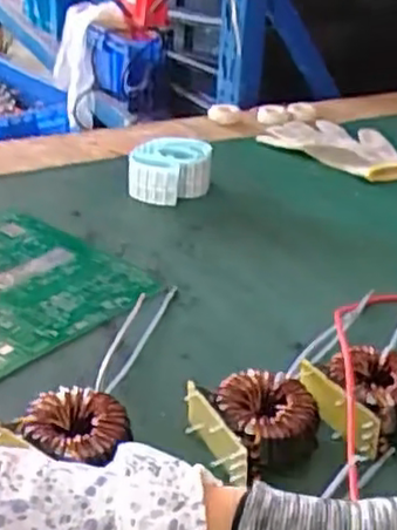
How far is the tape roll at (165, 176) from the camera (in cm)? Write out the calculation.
Edges: (127, 171), (211, 171)
Real size ≈ 9.5 cm
Apparent size = 211 − 127 = 84 px
Focal length ≈ 810 px
Depth = focal length × real size / apparent size = 810 × 9.5 / 84 = 91.6 cm
